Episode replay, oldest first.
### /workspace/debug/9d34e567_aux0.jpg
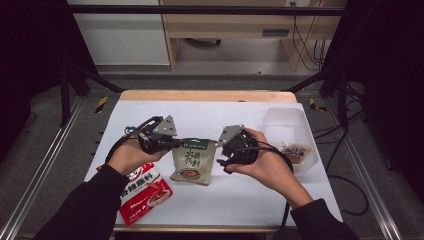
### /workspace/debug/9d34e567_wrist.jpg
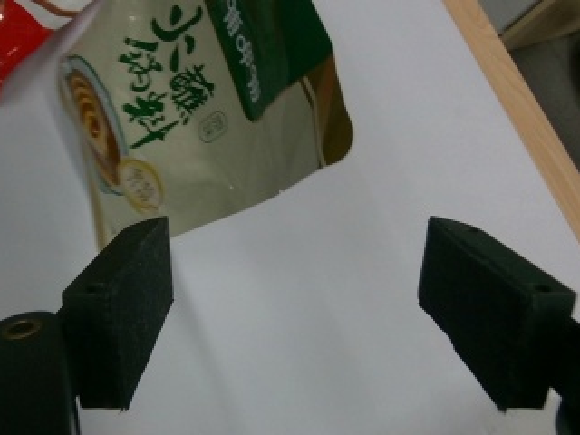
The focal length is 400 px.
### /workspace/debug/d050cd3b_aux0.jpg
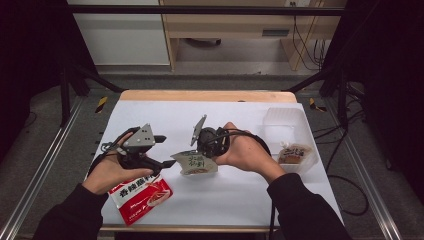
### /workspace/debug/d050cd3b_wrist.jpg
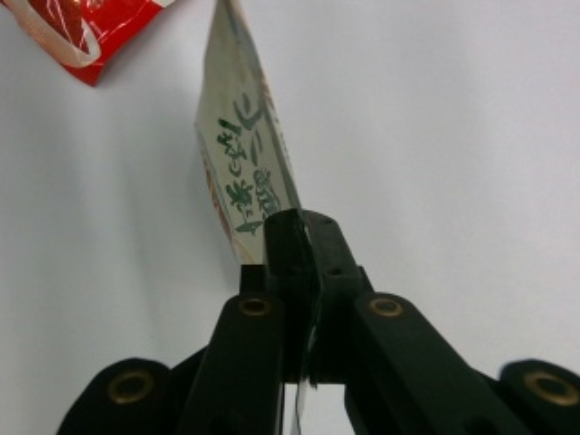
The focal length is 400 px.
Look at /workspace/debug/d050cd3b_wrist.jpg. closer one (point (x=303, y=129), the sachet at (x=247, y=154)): The sachet at (x=247, y=154)
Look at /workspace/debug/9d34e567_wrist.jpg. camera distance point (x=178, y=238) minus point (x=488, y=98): -5.9 inches
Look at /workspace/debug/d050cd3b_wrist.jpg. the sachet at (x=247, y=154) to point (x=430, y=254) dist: 6.8 inches
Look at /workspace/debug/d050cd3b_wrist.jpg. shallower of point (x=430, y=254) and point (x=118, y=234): Point (x=118, y=234)
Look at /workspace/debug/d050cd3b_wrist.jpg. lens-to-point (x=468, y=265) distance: 10.9 inches
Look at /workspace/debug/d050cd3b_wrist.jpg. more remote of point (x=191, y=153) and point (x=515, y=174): Point (x=515, y=174)
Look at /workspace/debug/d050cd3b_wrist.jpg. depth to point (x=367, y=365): 2.6 inches
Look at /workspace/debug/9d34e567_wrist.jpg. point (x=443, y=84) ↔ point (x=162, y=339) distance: 12.8 inches
